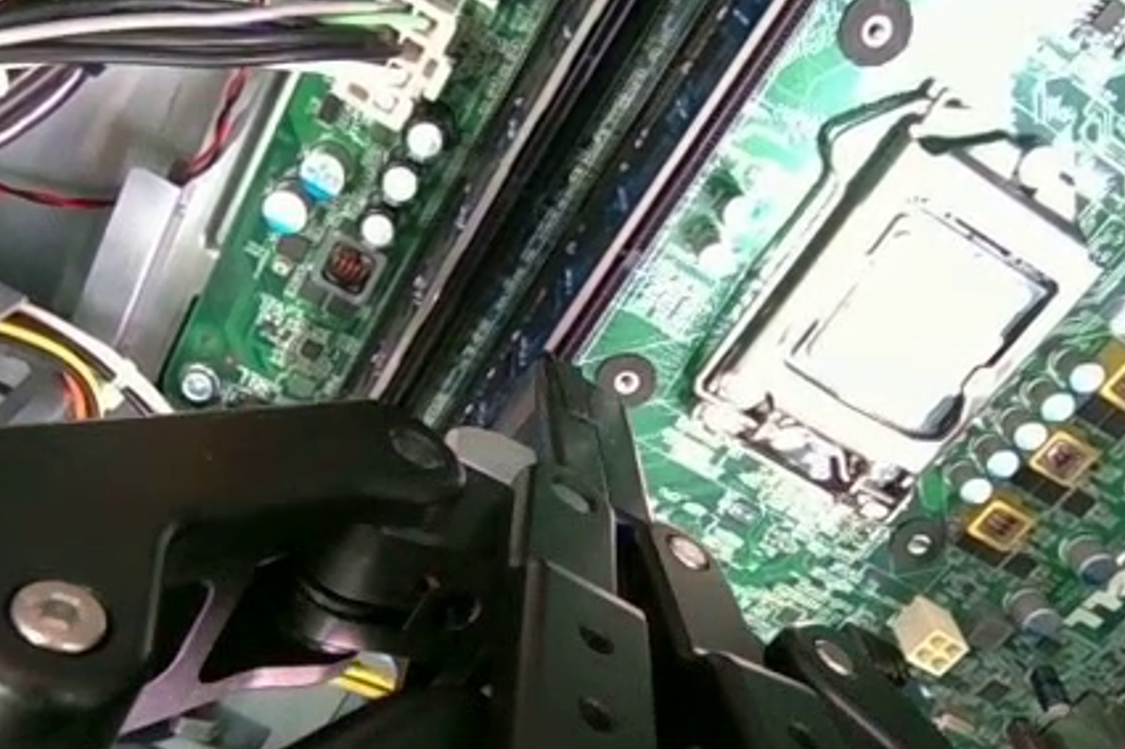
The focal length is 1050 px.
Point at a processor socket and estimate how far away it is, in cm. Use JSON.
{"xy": [930, 276], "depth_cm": 18.9}
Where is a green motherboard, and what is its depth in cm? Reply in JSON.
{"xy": [1073, 133], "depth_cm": 18.0}
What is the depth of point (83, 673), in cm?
6.9
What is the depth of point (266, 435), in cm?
10.4
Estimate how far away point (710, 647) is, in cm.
11.0
